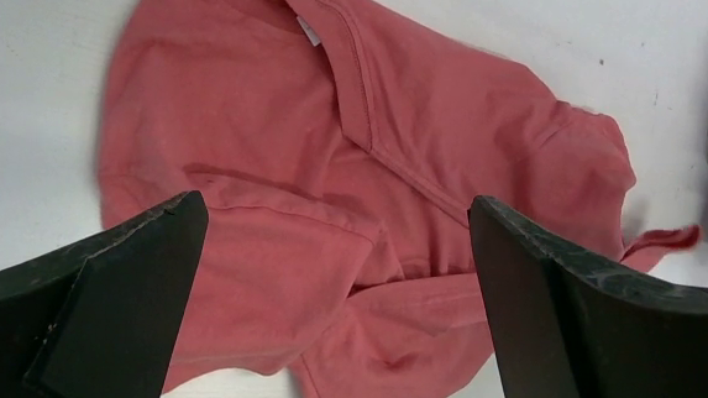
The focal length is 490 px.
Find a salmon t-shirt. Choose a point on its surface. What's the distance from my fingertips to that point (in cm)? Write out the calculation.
Where the fingertips would meet: at (335, 205), depth ≈ 14.9 cm
Salmon t-shirt: at (339, 132), depth ≈ 35.9 cm
Ahead = object depth - fingertip depth = 35.9 - 14.9 = 21.0 cm
Right of the fingertips ≈ -0.5 cm
Down from the fingertips ≈ -3.0 cm
Straight-line distance = √(ahead² + right² + down²) = √(21.0² + (-0.5)² + (-3.0)²) = 21.2 cm
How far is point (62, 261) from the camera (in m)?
0.091
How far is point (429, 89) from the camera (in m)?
0.375
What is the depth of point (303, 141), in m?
0.353
